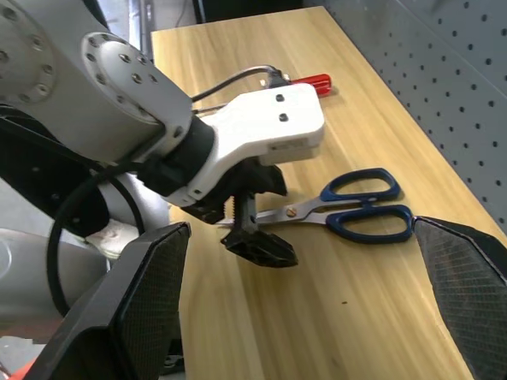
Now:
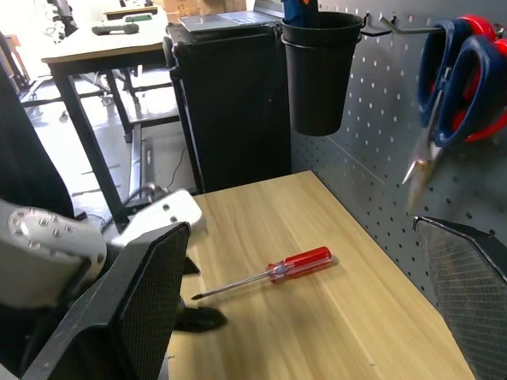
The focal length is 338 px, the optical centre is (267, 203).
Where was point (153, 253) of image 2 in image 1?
on the gripper
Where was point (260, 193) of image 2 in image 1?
[264, 25]
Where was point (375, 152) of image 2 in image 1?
out of view
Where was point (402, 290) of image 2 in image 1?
[398, 119]
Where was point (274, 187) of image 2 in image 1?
[281, 21]
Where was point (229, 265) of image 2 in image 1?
[226, 88]
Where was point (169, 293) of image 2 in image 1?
on the gripper
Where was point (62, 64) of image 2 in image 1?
out of view
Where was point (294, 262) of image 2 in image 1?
hidden
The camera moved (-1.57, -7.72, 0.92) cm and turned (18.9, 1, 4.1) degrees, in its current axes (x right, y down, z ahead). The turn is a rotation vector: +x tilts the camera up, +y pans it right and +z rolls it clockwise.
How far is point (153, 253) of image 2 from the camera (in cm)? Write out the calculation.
Same point in image 1: it moves with the camera, so can't triangulate
Depth by eye ≈ 7.6 cm
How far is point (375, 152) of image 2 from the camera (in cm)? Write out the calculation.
Same point in image 1: out of view, so can't triangulate
Depth by eye ≈ 42.5 cm
